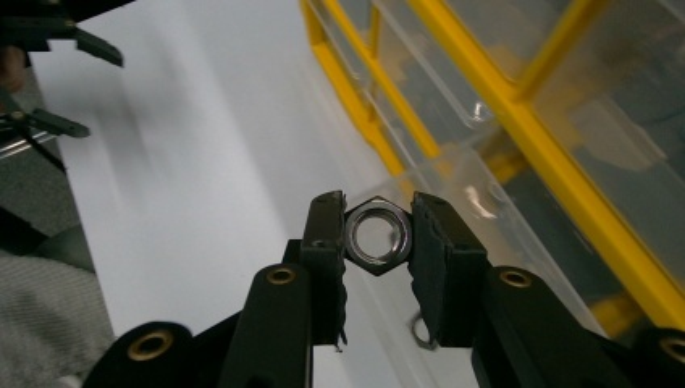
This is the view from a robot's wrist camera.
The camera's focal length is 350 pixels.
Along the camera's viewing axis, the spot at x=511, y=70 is 15.1 cm out.
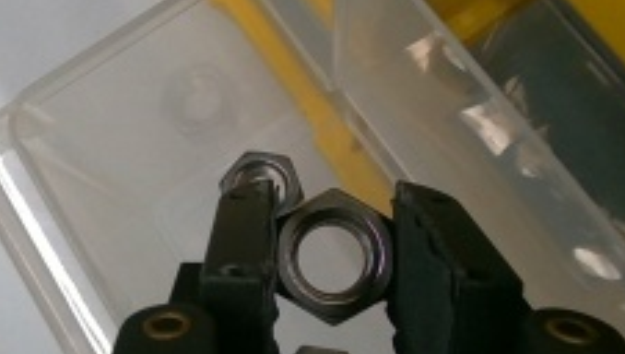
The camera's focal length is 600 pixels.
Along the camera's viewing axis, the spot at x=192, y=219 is 28.8 cm out.
